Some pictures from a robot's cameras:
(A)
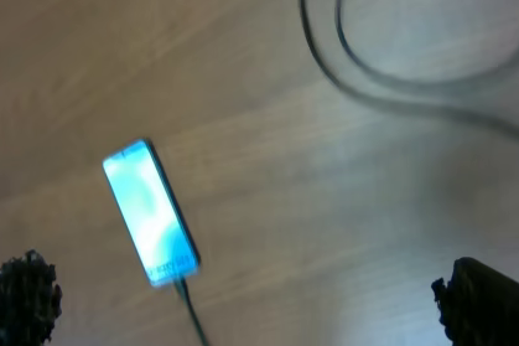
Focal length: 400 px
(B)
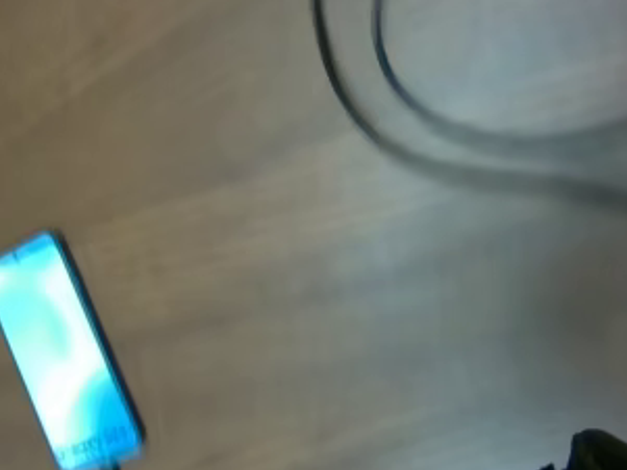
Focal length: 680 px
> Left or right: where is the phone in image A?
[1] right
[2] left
2
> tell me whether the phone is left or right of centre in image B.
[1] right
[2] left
2
